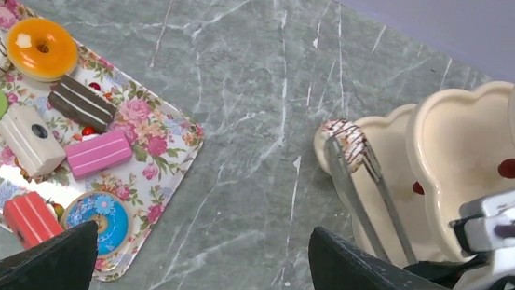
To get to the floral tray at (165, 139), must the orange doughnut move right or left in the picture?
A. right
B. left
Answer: A
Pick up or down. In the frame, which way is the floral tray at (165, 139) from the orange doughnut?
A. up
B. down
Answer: B
